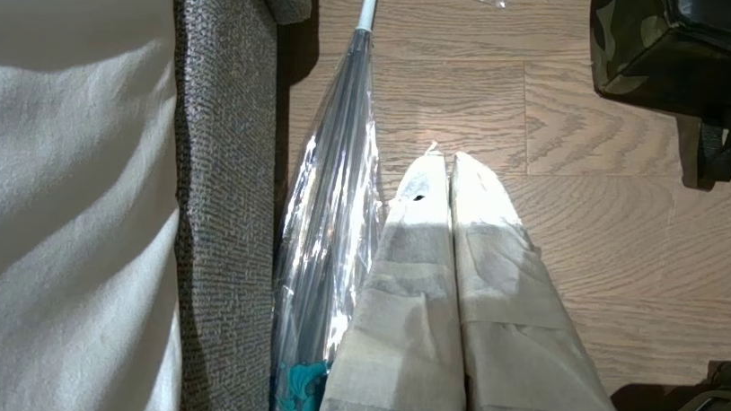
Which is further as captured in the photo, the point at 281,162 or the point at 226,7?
the point at 281,162

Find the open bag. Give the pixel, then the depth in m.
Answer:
(643, 22), 0.534 m

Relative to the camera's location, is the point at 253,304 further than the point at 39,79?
Yes

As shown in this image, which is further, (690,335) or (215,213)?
(690,335)

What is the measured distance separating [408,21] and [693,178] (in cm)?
36.8

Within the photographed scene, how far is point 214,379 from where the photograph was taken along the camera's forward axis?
0.366 m

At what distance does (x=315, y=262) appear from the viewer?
595 millimetres

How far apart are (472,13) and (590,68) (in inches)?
5.88

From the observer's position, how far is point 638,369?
61.5 cm

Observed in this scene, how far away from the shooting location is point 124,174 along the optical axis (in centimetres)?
25.9

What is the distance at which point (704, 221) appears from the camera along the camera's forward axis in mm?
625

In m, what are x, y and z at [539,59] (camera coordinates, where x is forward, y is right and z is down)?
(0.657, 0.198, -0.167)

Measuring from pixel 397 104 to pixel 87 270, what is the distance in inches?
18.80

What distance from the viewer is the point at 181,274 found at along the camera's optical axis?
331mm

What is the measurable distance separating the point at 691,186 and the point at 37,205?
64.0cm

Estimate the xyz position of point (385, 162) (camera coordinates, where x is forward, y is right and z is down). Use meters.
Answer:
(0.657, 0.022, -0.047)

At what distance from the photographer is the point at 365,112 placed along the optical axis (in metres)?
0.638

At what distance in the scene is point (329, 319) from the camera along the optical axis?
1.870ft
